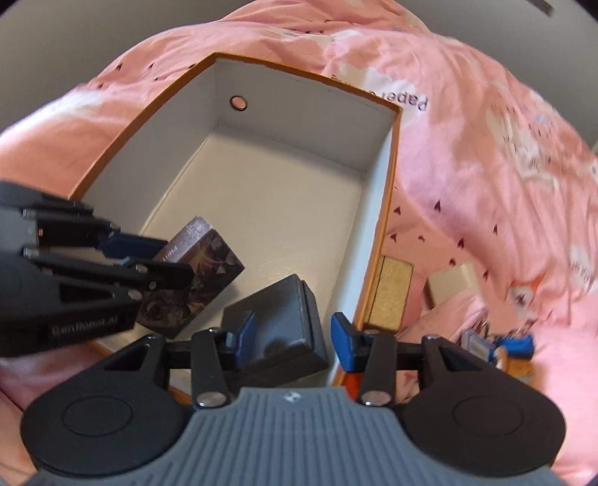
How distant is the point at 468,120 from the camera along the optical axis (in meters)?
0.369

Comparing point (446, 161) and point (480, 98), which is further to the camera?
point (480, 98)

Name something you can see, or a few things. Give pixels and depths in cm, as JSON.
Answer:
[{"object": "gold box", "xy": [392, 295], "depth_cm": 21.0}, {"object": "black case", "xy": [277, 326], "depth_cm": 16.9}, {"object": "keychain toys", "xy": [498, 347], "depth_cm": 19.5}]

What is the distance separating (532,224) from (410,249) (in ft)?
0.822

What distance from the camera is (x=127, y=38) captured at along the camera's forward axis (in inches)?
35.22

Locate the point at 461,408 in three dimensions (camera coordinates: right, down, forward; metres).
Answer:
(0.038, 0.036, 0.048)

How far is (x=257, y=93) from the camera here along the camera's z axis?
0.956 ft

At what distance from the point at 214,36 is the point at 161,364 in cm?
55.3

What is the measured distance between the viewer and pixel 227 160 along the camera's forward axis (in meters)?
0.332

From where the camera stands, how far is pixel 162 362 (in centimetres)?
7.4

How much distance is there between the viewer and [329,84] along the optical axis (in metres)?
0.255

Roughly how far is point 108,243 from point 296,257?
7.39 inches

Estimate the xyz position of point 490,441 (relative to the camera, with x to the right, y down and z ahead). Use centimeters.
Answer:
(4.0, 3.9, 3.6)

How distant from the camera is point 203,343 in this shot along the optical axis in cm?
8.7

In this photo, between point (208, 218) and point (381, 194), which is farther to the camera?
point (208, 218)

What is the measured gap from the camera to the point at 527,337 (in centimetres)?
18.9

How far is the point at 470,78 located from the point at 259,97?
1.511 ft

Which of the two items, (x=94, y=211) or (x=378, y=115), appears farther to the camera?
(x=378, y=115)
